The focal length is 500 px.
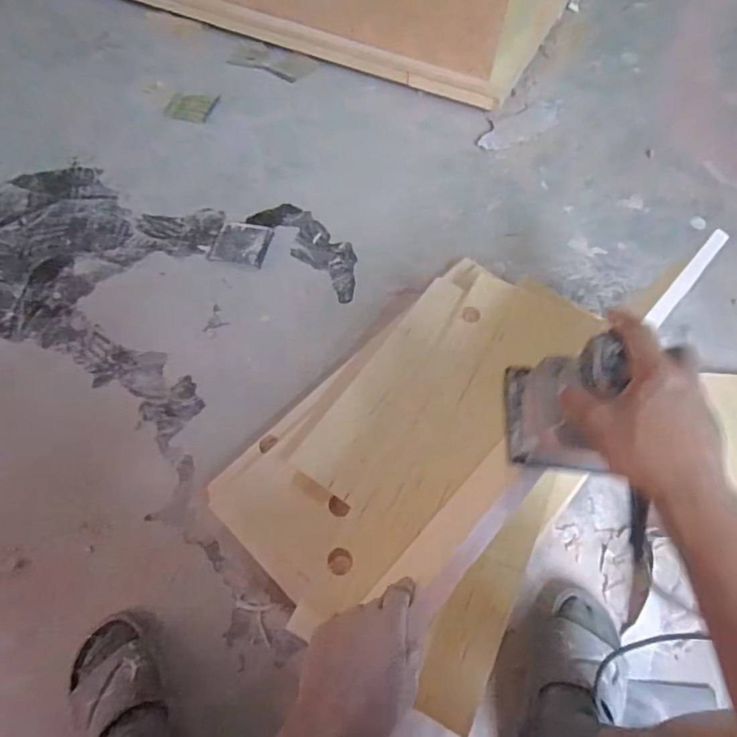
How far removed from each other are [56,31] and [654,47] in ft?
5.933

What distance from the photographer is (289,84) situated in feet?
4.482

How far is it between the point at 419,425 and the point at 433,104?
37.72 inches

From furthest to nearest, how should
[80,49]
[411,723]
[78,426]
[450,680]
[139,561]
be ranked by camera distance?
[80,49]
[78,426]
[139,561]
[411,723]
[450,680]

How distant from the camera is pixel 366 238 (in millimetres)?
1122

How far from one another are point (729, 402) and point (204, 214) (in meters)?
1.138

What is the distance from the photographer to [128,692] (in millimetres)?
630

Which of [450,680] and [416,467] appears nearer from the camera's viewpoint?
[450,680]

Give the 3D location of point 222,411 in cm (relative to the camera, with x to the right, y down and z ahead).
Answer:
(-26.5, 7.7, 91.2)

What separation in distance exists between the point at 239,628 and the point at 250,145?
1.080m

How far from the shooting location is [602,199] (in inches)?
47.55

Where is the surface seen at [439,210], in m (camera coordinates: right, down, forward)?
(0.164, -0.365, 1.160)

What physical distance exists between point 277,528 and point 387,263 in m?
0.608

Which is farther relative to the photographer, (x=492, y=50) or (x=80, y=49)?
(x=80, y=49)

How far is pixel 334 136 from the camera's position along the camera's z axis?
126.2 centimetres

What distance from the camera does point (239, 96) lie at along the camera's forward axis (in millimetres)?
1359

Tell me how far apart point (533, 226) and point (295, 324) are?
23.54 inches

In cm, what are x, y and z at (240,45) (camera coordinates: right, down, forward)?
(-37.3, -94.2, 146.5)

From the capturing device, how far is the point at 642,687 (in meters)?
0.685

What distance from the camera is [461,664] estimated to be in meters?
0.607

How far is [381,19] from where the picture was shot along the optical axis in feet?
4.322

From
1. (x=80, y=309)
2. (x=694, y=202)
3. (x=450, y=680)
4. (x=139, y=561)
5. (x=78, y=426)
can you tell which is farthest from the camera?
(x=694, y=202)

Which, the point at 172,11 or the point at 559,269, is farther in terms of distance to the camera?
the point at 172,11
